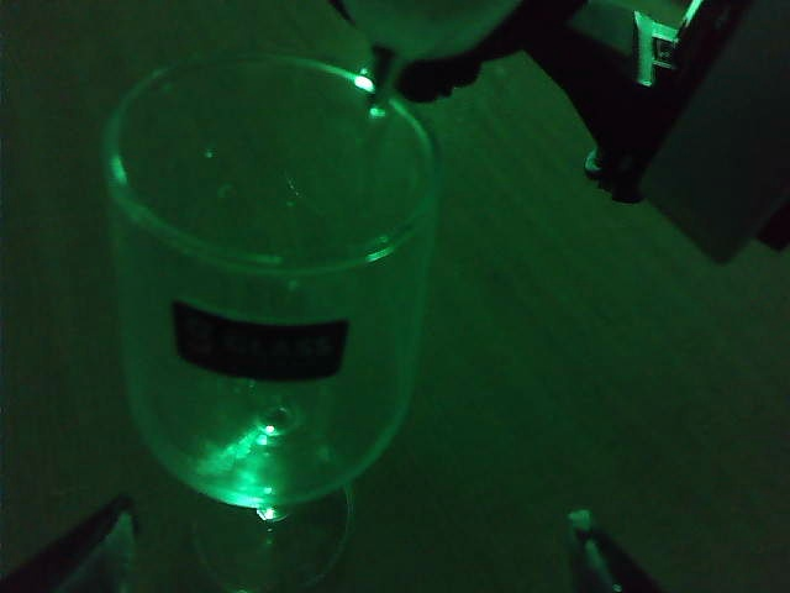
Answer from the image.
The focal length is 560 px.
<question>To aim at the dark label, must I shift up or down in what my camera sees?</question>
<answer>up</answer>
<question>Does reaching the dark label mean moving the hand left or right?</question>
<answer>left</answer>
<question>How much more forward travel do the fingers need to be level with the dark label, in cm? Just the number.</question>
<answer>1.2</answer>
